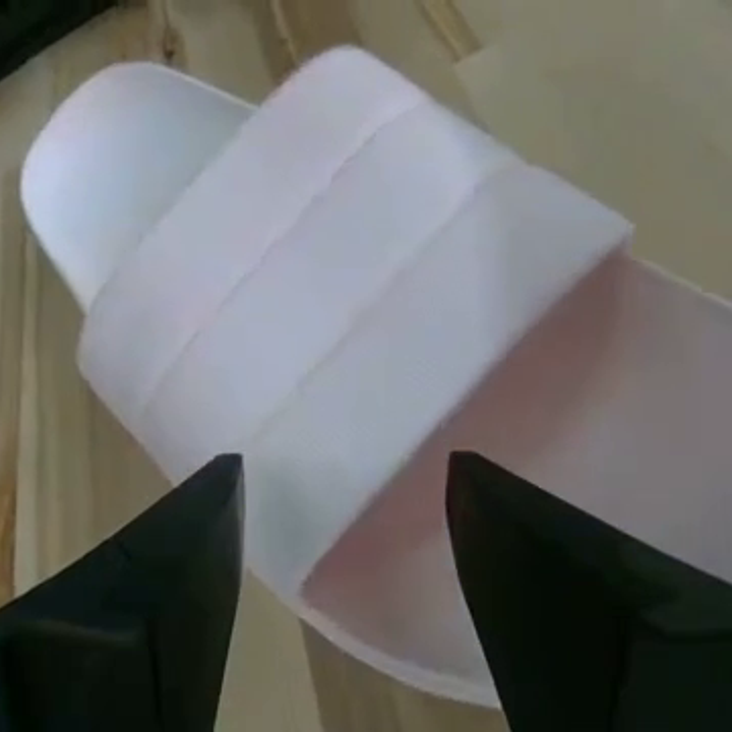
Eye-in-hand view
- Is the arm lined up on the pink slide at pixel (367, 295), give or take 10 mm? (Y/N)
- N
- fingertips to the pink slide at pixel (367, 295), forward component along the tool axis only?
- 1.6 cm
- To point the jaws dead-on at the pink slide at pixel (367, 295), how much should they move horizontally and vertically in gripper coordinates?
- right: 0.2 cm; up: 2.7 cm
